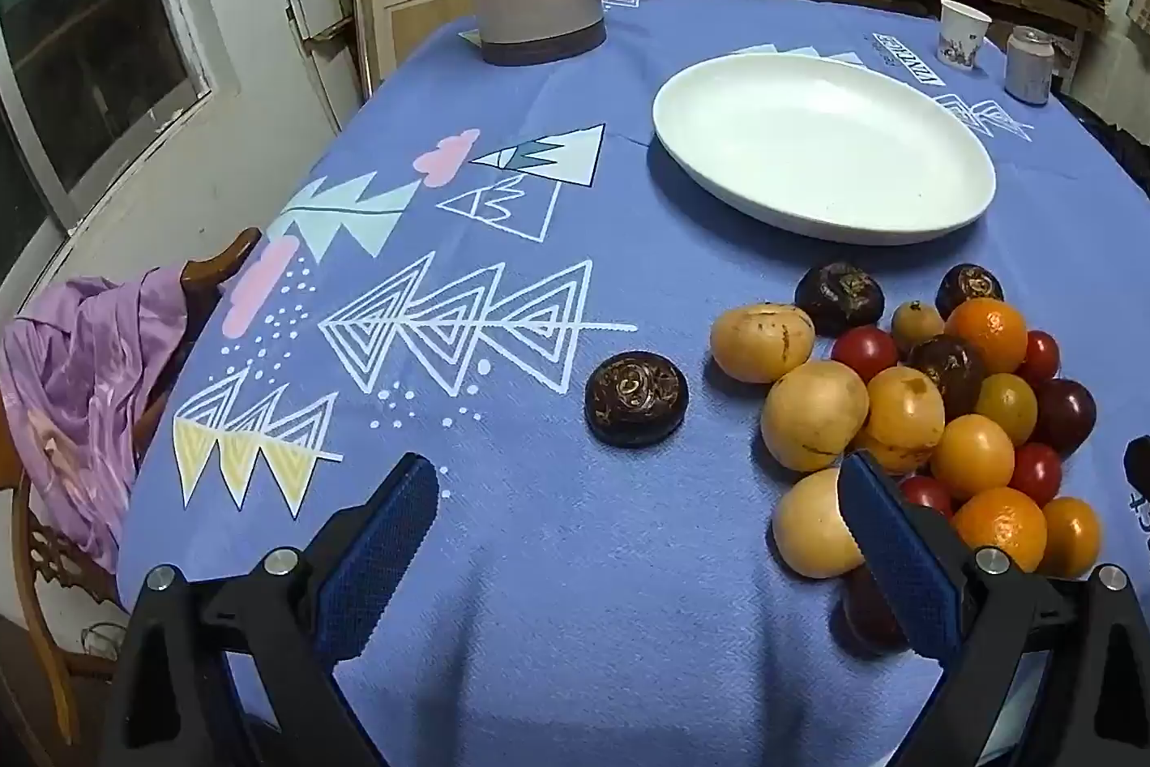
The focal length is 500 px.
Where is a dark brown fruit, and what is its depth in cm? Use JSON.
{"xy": [634, 398], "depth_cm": 20.2}
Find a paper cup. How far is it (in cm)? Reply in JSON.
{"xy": [963, 28], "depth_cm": 45.1}
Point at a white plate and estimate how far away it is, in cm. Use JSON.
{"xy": [828, 149], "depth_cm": 34.5}
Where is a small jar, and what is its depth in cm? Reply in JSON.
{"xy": [1031, 53], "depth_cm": 39.2}
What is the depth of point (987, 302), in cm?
19.9
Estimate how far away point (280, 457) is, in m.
0.202
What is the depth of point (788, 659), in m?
0.143
